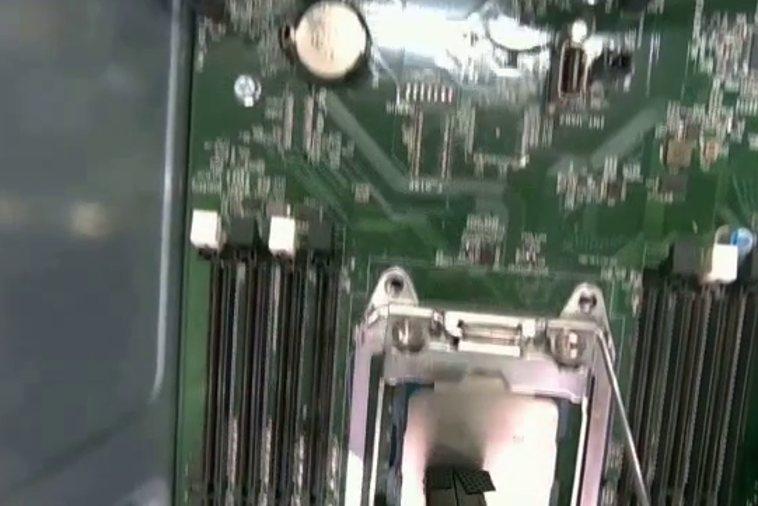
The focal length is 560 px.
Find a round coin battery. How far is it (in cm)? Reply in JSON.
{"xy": [328, 39], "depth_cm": 15.3}
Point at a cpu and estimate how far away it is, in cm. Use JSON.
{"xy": [500, 431], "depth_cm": 15.9}
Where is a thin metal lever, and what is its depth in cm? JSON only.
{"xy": [626, 429], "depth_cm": 16.5}
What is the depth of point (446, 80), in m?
0.159
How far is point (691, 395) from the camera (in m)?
0.162
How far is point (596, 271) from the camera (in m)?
0.163
